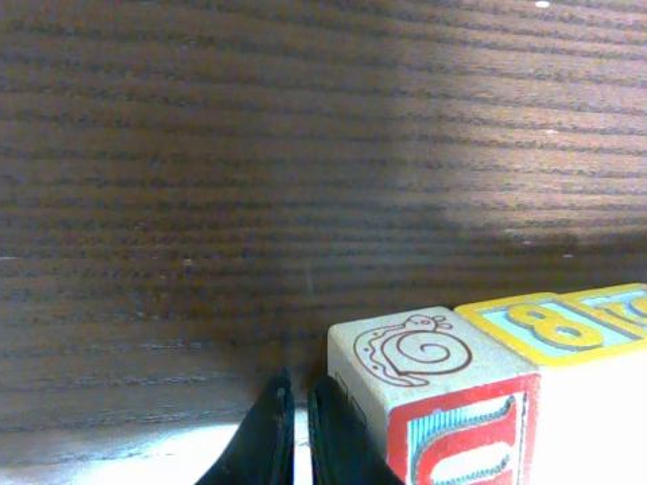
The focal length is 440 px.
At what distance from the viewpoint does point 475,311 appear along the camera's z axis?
0.331 ft

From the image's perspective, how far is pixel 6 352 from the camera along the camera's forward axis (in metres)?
0.075

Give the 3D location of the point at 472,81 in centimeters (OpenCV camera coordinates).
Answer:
(3.1, -3.3, 9.2)

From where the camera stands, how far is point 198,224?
8.1cm

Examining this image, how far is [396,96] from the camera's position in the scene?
0.087 m

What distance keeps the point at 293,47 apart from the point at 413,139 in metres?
0.030

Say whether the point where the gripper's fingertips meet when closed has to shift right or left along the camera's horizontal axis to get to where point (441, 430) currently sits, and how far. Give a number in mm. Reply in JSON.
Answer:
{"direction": "right", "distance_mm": 26}

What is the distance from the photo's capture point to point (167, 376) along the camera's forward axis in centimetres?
8.6

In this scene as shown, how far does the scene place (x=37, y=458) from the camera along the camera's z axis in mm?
82

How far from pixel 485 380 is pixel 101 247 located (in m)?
0.072

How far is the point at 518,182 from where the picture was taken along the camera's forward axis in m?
0.101

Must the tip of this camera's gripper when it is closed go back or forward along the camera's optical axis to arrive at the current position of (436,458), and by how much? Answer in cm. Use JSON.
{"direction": "back", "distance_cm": 1.8}

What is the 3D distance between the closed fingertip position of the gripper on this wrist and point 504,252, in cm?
5.9

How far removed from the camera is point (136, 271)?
0.079 meters

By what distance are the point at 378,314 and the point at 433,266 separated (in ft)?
0.054

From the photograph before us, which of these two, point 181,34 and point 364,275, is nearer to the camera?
point 181,34

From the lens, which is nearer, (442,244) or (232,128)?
(232,128)

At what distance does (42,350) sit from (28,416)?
1.4 centimetres

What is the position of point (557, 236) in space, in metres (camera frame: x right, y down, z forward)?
(0.057, -0.001, 0.109)

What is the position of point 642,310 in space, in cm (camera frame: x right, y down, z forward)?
(7.1, 1.5, 10.0)

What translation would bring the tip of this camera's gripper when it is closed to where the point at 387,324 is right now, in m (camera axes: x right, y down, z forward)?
(0.020, -0.016, 0.000)

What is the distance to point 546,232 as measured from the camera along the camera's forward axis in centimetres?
10.7

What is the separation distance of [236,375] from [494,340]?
5.3cm

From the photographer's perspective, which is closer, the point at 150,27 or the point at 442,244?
the point at 150,27

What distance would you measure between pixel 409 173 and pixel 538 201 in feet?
0.115
